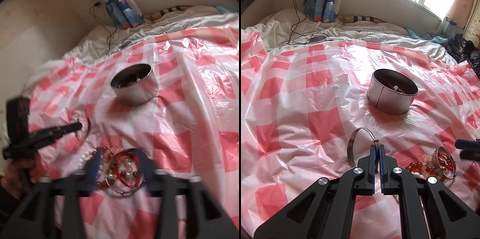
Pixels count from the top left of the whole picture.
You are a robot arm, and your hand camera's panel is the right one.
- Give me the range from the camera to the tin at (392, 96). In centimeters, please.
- 19.1 cm
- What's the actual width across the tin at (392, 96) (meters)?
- 0.089 m
